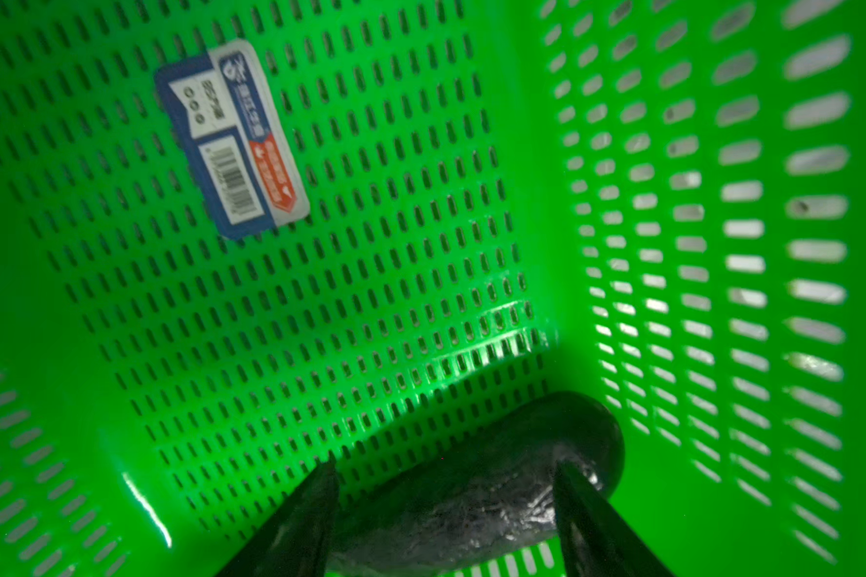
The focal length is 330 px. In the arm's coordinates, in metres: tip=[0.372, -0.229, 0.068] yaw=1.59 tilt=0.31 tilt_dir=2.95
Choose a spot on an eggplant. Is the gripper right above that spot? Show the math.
Eggplant: at (466, 508)
Where the gripper would land: (445, 395)
Offset right in the image ~ 0.007 m
Offset up in the image ~ -0.032 m
Image right, in the arm's axes = (cos(yaw), sin(yaw)) = (cos(1.59), sin(1.59)) = (-0.019, 1.000)
Image up, in the arm's axes = (-sin(yaw), cos(yaw)) = (-1.000, -0.019)
Move = offset right * image right + offset up * image up = 0.007 * (-0.019, 1.000) + (-0.032) * (-1.000, -0.019) = (0.032, 0.008) m
New position = tip + move = (0.372, -0.229) + (0.032, 0.008) = (0.404, -0.221) m
Length of the move = sqrt(0.032**2 + 0.008**2) = 0.033 m
Lined up (within 0.02 m)? 0.033 >= 0.02, so no
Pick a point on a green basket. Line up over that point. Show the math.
Green basket: at (622, 198)
Where the gripper would land: (445, 395)
Offset right in the image ~ 0.058 m
Offset up in the image ~ 0.076 m
Image right, in the arm's axes = (cos(yaw), sin(yaw)) = (cos(1.59), sin(1.59)) = (-0.019, 1.000)
Image up, in the arm's axes = (-sin(yaw), cos(yaw)) = (-1.000, -0.019)
Move = offset right * image right + offset up * image up = 0.058 * (-0.019, 1.000) + 0.076 * (-1.000, -0.019) = (-0.077, 0.057) m
New position = tip + move = (0.372, -0.229) + (-0.077, 0.057) = (0.295, -0.172) m
Length of the move = sqrt((-0.077)**2 + 0.057**2) = 0.096 m
Lined up before the move (within 0.02 m)? 0.096 >= 0.02, so no
